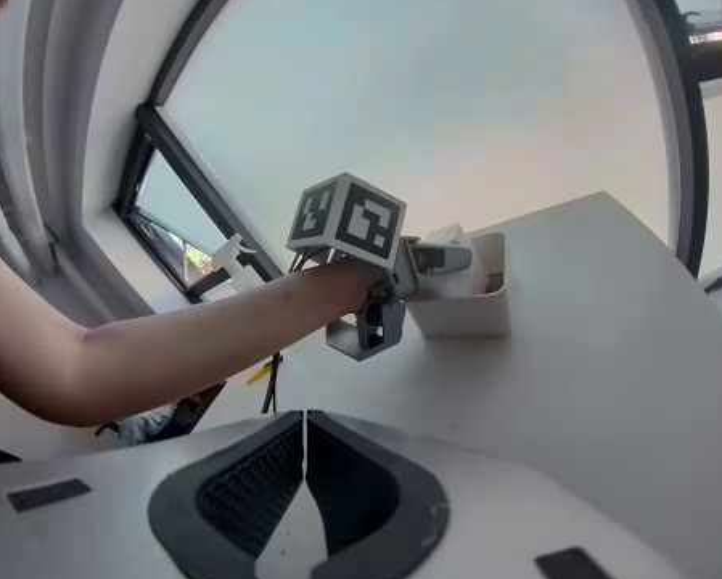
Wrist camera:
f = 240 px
larger camera distance pixel (298,143) or the container at (475,306) - Pixel (298,143)
the container at (475,306) to pixel (298,143) dist - 80.1 centimetres
pixel (430,377) depth estimate - 27.8 centimetres
depth excess of pixel (288,116) over pixel (436,340) - 38.8 centimetres
nearest pick (pixel (299,166), pixel (521,256)) - Pixel (521,256)
pixel (444,307) distance from lens - 28.4 centimetres
